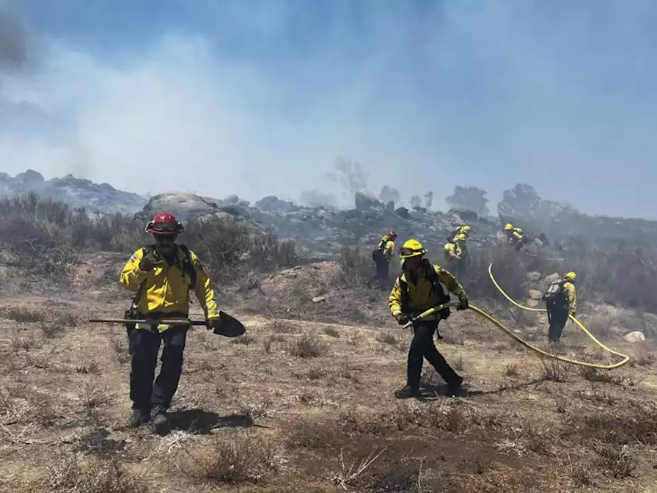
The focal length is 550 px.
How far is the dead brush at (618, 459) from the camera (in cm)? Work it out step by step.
Edges: (596, 461), (636, 461)
Physical size across the line of sight ≈ 31.6 cm
Apparent size = 636 - 596 = 40 px
Depth = focal length * physical size / apparent size = 550 * 31.6 / 40 = 434.5 cm
